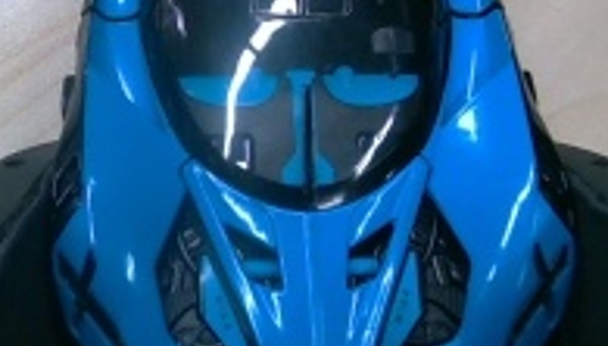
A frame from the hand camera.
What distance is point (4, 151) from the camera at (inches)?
about 4 inches
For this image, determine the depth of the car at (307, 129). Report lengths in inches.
about 3 inches
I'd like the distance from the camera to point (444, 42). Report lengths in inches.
about 4 inches
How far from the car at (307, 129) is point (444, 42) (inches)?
about 1 inch
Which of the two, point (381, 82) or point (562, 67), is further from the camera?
point (562, 67)
